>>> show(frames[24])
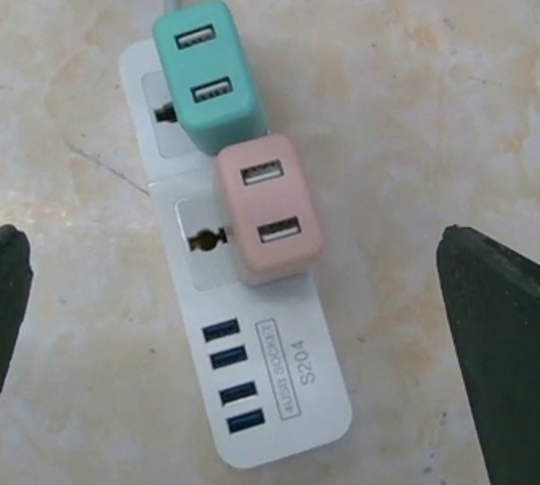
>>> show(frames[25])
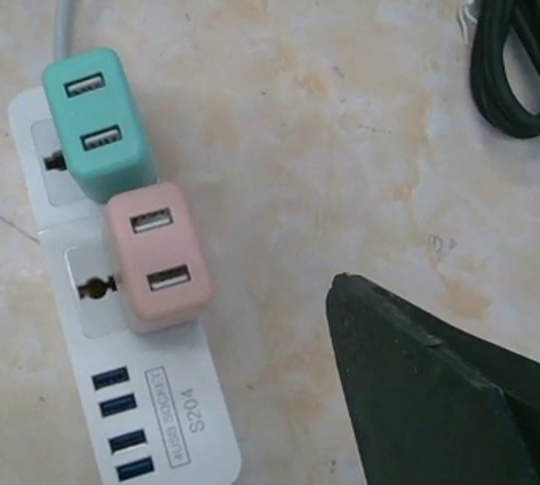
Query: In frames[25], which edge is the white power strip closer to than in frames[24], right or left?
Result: left
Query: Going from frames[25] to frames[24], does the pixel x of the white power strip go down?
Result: no
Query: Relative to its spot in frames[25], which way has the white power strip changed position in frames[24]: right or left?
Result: right
